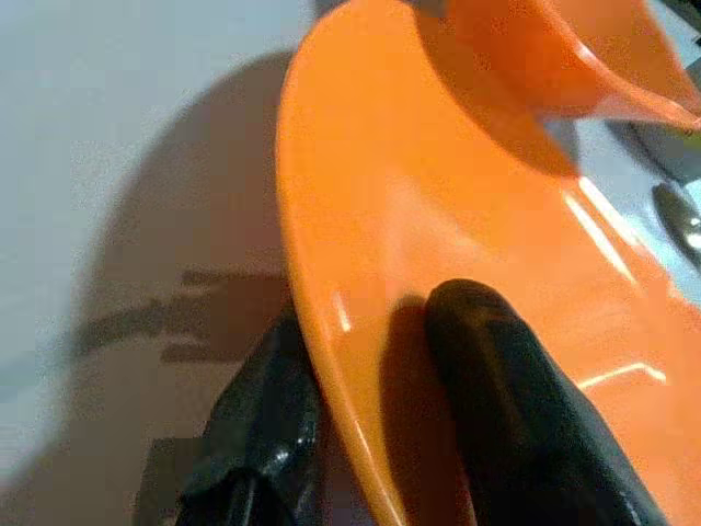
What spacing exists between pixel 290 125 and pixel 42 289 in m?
0.056

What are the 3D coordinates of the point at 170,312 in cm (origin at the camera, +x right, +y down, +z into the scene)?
(-3.9, 1.1, 9.4)

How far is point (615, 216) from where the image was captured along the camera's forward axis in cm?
21.3

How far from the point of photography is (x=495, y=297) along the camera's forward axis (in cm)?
8.8

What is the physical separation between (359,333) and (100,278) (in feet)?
0.177

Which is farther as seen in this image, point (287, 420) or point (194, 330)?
point (194, 330)

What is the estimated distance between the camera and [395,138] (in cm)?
12.8

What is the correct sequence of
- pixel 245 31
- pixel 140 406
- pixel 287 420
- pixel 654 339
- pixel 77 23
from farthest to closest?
pixel 654 339
pixel 245 31
pixel 77 23
pixel 140 406
pixel 287 420

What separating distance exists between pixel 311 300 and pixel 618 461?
0.048 m

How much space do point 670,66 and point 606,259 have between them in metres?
0.110

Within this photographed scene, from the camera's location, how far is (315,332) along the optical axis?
67 millimetres

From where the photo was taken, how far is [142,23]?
4.87 inches

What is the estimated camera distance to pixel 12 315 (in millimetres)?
79

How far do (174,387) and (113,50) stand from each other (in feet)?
0.289

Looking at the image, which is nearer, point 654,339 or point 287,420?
point 287,420

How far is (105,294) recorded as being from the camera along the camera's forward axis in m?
0.089

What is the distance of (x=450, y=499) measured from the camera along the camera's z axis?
0.072 metres

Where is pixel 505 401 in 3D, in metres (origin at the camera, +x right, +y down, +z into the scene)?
(0.022, 0.020, 0.065)

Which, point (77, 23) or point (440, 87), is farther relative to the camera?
point (440, 87)

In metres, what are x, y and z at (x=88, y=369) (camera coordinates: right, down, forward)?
(-0.049, 0.020, 0.082)

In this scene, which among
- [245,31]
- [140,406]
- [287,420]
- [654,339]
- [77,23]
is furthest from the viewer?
[654,339]

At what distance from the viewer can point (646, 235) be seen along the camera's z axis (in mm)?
257
